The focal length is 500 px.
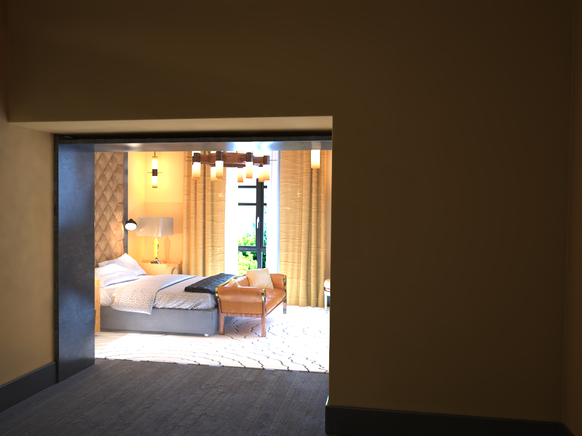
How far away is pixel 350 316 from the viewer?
3466 millimetres

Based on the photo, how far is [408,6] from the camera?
11.0ft

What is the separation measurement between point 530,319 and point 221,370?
2845 mm

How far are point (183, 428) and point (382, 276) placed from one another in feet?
5.79

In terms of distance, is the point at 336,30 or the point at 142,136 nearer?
the point at 336,30

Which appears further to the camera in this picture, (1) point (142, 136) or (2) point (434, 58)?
(1) point (142, 136)

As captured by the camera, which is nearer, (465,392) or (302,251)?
(465,392)

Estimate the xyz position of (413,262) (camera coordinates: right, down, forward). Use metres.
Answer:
(0.82, 0.23, 3.39)

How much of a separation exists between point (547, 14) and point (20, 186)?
3.99 meters

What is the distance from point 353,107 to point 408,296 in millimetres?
1334

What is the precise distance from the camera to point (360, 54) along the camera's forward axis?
3404 mm

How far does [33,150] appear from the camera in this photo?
415 cm

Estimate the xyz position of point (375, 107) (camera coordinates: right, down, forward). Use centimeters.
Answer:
(57, -82, 340)

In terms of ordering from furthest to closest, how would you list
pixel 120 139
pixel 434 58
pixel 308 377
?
pixel 308 377, pixel 120 139, pixel 434 58

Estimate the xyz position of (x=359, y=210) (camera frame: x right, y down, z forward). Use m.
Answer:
(0.47, -0.12, 3.44)

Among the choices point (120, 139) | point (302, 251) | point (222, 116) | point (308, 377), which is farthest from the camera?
point (302, 251)

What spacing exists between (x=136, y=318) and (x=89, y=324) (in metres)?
1.31

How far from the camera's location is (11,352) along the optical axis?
12.9 ft

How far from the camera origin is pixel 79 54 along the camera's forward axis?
3746 mm

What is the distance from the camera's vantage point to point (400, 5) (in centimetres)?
335

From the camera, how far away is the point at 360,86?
11.2ft

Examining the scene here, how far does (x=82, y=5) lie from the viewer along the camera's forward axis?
12.2 ft

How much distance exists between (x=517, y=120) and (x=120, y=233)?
6165 millimetres
